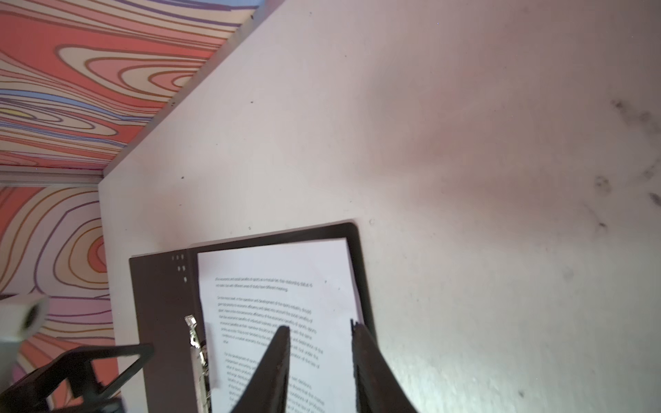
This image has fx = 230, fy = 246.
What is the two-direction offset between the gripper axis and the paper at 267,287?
Left: 4.6 centimetres; down: 7.7 centimetres.

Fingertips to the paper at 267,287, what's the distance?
13.7 centimetres.

